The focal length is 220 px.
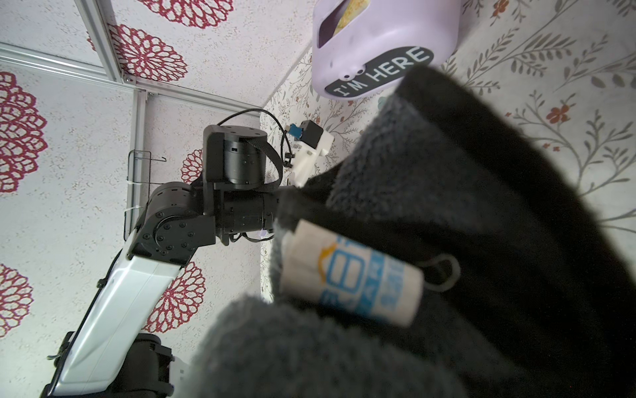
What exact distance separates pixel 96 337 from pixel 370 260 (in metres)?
0.34

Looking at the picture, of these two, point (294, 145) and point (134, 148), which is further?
point (134, 148)

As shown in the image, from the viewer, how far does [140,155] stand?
66.1 centimetres

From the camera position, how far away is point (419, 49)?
21.9 centimetres

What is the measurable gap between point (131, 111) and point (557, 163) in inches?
36.57

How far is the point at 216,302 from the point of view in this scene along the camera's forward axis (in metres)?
0.76

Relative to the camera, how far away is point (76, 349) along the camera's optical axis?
24.3cm

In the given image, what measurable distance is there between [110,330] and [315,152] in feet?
1.01

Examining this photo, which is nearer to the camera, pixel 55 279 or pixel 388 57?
pixel 388 57

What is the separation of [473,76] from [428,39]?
2.59 inches

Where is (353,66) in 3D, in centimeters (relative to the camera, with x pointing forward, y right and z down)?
(25.6, 4.5, -13.7)

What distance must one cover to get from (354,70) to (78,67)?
795mm

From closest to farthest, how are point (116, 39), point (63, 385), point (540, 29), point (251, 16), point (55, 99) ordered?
point (540, 29) < point (63, 385) < point (251, 16) < point (116, 39) < point (55, 99)

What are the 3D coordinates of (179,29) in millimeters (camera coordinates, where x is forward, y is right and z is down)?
(516, -316, -359)

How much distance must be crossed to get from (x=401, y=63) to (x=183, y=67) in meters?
0.65

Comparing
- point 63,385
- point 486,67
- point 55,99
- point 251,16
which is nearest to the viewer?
point 486,67

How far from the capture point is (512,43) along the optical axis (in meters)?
0.20

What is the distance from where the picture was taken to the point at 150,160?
679mm

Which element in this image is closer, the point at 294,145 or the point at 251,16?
the point at 294,145

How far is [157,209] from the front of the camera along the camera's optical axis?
23.1 centimetres

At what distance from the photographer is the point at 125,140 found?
665 millimetres

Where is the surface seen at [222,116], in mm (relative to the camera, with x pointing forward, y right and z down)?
(823, -344, -270)

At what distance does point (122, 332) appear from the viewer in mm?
254
